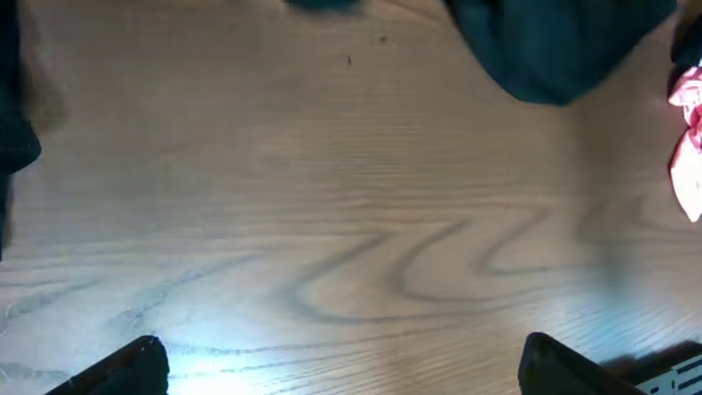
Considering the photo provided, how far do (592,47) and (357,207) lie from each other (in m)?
0.314

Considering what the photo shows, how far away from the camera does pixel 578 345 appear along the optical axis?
48.5cm

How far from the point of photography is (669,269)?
55.6cm

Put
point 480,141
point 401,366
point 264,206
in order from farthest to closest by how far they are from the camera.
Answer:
point 480,141 > point 401,366 > point 264,206

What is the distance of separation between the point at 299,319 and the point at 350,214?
0.093 meters

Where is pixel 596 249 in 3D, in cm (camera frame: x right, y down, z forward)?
(27.3, 5.8, 49.4)

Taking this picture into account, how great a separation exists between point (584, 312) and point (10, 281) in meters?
0.526

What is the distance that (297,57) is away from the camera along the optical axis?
1.099ft

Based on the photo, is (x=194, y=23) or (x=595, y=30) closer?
(x=194, y=23)

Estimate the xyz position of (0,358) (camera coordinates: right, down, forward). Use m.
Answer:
(-0.214, 0.098, 0.255)

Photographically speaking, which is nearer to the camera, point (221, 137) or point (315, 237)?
point (221, 137)

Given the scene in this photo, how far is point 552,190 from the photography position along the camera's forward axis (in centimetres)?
46.0

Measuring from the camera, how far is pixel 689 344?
580mm

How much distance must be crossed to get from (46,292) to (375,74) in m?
0.285

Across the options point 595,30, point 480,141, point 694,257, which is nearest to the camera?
point 480,141

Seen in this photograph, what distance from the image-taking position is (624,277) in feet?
1.699

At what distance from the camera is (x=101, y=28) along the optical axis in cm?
27.6

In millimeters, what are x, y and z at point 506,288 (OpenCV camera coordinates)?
(153, 90, 435)

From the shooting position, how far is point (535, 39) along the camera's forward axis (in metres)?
0.420

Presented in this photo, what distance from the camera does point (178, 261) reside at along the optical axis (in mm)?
299

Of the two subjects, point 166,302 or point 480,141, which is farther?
point 480,141

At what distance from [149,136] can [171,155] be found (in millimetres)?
18

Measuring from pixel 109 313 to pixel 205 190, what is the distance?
103 mm
